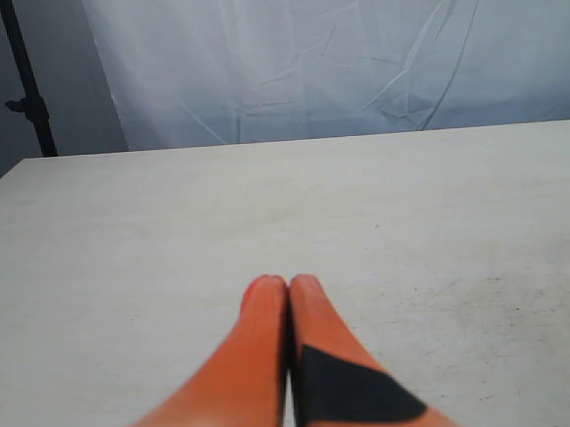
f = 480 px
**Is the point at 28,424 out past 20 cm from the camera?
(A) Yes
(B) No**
(A)

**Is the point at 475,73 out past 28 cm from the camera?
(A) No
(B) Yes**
(B)

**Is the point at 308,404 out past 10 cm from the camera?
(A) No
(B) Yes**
(A)

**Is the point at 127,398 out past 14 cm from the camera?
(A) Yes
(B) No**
(A)

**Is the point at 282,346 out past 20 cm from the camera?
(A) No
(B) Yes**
(A)

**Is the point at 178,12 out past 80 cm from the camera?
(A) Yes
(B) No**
(B)

